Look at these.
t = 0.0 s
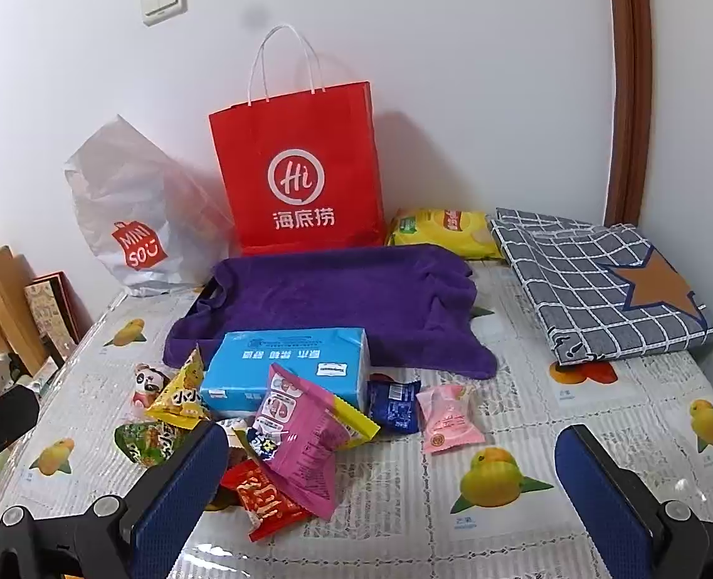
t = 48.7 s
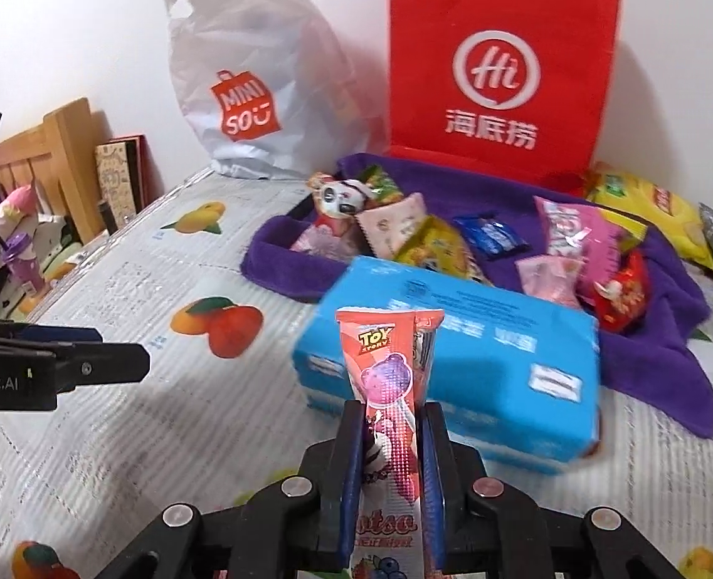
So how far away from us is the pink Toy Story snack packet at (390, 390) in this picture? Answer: The pink Toy Story snack packet at (390, 390) has a depth from the camera of 10.9 cm.
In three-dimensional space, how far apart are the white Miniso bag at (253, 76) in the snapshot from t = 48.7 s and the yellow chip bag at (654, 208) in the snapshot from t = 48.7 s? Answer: The white Miniso bag at (253, 76) in the snapshot from t = 48.7 s and the yellow chip bag at (654, 208) in the snapshot from t = 48.7 s are 47.9 cm apart.
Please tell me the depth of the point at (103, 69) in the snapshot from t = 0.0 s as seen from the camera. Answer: The point at (103, 69) in the snapshot from t = 0.0 s is at a depth of 54.2 cm.
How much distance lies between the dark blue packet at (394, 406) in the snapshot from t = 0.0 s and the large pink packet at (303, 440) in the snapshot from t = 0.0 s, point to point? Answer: The distance from the dark blue packet at (394, 406) in the snapshot from t = 0.0 s to the large pink packet at (303, 440) in the snapshot from t = 0.0 s is 10.1 cm.
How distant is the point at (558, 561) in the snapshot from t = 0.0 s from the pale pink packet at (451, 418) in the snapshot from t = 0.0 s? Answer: Taking depth into account, the pale pink packet at (451, 418) in the snapshot from t = 0.0 s and the point at (558, 561) in the snapshot from t = 0.0 s are 15.4 cm apart.
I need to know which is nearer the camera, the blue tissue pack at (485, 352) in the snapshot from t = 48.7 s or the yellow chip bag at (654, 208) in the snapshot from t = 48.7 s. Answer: Of the blue tissue pack at (485, 352) in the snapshot from t = 48.7 s and the yellow chip bag at (654, 208) in the snapshot from t = 48.7 s, the camera is closer to the blue tissue pack.
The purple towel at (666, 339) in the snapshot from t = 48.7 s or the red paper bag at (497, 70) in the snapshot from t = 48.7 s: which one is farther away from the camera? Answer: Checking the purple towel at (666, 339) in the snapshot from t = 48.7 s against the red paper bag at (497, 70) in the snapshot from t = 48.7 s, the farther from the camera turns out to be the red paper bag.
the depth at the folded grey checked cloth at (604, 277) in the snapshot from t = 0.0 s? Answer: Measured from the camera, the folded grey checked cloth at (604, 277) in the snapshot from t = 0.0 s is 47.0 cm away.
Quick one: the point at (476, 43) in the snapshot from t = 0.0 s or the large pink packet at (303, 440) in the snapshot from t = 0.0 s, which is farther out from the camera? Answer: From the camera's viewpoint, the farther of the large pink packet at (303, 440) in the snapshot from t = 0.0 s and the point at (476, 43) in the snapshot from t = 0.0 s is the point at (476, 43) in the snapshot from t = 0.0 s.
